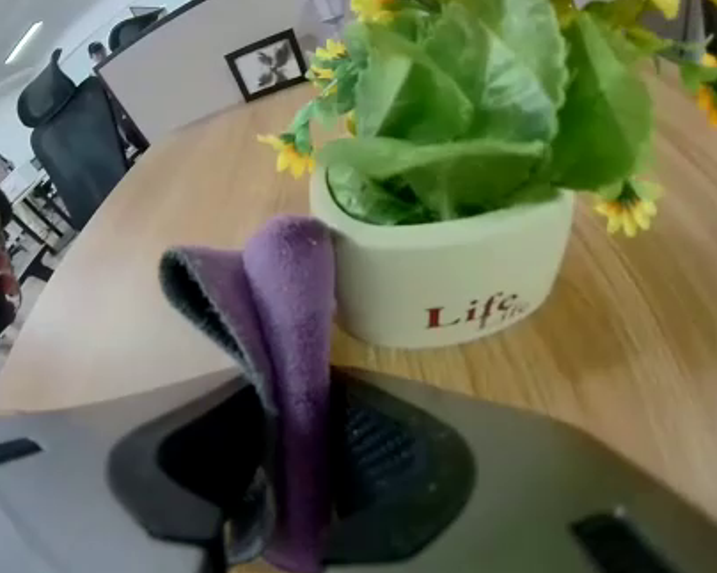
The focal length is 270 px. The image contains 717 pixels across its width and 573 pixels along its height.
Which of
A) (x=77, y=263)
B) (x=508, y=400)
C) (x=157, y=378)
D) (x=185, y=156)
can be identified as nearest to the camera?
(x=508, y=400)

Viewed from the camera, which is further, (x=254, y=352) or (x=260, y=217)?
(x=260, y=217)

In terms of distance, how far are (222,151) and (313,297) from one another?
0.36 metres

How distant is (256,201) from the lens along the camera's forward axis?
23.3 cm

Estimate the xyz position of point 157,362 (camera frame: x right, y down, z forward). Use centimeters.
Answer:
(-13.7, 6.1, 15.5)

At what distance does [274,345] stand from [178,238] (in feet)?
0.71

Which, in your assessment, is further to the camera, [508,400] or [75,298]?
[75,298]

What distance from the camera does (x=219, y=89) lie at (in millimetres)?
426

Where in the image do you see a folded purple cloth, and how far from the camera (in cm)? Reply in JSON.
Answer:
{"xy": [277, 314], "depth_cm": 8.6}

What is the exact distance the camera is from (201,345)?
6.33 inches

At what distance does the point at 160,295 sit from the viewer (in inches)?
7.38

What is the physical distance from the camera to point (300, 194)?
0.23m

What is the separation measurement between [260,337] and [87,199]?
1031 millimetres

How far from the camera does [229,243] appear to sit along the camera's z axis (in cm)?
20.7

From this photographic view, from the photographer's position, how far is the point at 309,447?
96 mm

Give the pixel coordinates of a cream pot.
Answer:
[448, 274]

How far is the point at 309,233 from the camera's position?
0.09 m

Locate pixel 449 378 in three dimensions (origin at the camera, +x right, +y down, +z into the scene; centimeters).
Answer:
(4.6, 4.6, 13.5)

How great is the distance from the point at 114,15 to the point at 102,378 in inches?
227.14
